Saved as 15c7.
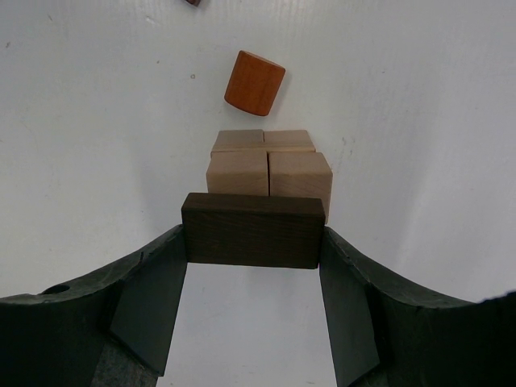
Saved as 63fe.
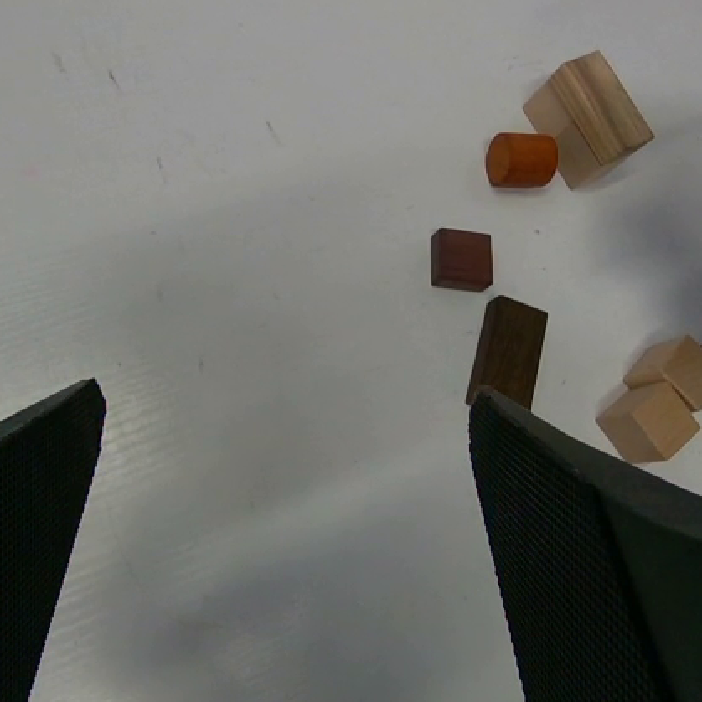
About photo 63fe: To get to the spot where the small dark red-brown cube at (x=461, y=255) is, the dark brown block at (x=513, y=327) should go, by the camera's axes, 2.6 centimetres left, 3.8 centimetres up and 0.6 centimetres forward.
